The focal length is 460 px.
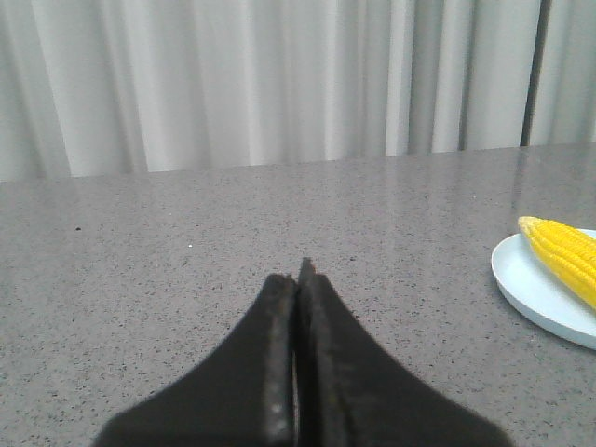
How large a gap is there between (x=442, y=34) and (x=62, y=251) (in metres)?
0.637

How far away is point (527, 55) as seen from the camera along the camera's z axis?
2.492 feet

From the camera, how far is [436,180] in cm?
68.8

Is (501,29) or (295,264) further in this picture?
(501,29)

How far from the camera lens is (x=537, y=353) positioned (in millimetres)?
350

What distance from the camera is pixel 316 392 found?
3.15 inches

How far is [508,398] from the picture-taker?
314mm

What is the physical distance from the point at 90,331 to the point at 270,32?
51.2cm

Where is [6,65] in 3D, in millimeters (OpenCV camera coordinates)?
(-454, -213, 713)

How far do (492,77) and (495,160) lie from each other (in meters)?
0.148

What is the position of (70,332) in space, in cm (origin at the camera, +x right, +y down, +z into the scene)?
(-19.7, 11.2, 39.7)

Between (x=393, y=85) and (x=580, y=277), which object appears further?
(x=393, y=85)

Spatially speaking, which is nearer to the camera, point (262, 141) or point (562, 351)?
point (562, 351)

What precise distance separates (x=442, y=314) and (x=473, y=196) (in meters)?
0.278

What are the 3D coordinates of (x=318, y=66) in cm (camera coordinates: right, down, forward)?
(3.3, -22.1, 74.2)

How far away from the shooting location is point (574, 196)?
24.11 inches

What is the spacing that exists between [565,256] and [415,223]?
18.1 cm

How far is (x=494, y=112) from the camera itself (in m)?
0.805

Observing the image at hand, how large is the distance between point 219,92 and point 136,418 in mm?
733

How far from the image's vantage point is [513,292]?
15.30 inches

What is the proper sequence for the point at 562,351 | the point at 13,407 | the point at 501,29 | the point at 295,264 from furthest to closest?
the point at 501,29
the point at 295,264
the point at 562,351
the point at 13,407

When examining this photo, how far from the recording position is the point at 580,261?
0.393 meters

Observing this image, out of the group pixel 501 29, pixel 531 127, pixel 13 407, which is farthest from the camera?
pixel 531 127
